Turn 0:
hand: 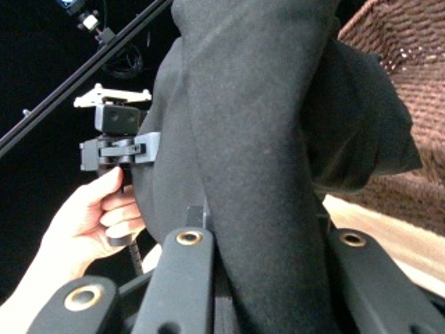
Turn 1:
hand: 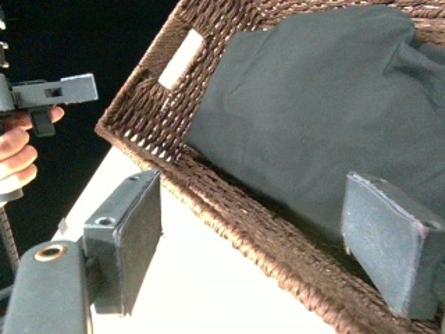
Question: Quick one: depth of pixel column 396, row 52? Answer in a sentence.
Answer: I'd estimate 199 mm.

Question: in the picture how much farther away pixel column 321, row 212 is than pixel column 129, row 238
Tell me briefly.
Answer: 137 mm, approximately.

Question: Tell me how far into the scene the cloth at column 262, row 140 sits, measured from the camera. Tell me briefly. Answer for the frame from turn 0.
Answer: Looks like 62 mm.

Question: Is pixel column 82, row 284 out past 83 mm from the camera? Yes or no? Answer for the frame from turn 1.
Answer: No.

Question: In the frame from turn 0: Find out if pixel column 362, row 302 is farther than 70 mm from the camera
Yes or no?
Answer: No.

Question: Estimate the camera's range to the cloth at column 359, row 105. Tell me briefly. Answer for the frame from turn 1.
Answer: About 215 mm from the camera.

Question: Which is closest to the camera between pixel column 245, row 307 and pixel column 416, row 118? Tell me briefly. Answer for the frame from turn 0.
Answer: Pixel column 245, row 307.

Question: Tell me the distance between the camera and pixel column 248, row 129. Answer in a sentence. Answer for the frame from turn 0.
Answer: The depth is 63 mm.

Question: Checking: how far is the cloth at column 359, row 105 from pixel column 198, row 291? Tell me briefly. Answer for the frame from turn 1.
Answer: ~225 mm

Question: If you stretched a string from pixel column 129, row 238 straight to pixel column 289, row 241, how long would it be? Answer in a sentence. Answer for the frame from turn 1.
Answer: My estimate is 200 mm.

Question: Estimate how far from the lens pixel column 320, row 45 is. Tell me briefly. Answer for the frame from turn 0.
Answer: About 63 mm.

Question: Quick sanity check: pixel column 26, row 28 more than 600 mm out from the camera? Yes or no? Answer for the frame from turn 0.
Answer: Yes.

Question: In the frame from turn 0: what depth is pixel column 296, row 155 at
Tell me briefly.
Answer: 62 mm.

